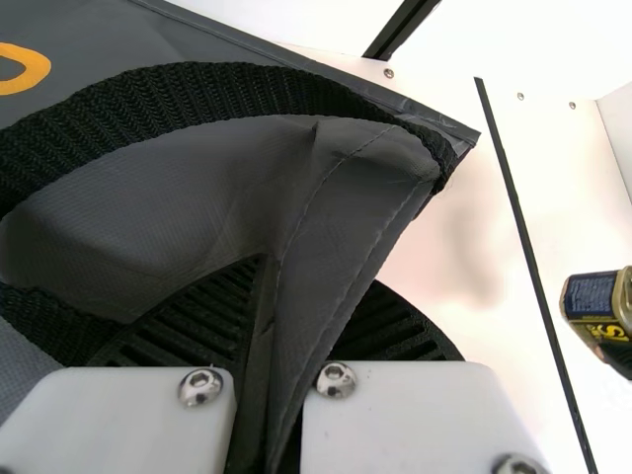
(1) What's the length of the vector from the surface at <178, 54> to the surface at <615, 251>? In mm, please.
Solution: Somewhere around 670 mm.
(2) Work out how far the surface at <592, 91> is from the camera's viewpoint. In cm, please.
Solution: Around 66.7 cm.
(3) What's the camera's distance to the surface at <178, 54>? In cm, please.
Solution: Close to 31.8 cm.
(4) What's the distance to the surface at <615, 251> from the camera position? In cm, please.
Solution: The surface at <615, 251> sits about 59.6 cm away.
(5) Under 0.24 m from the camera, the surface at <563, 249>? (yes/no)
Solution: No.
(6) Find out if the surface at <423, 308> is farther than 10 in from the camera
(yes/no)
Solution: Yes.
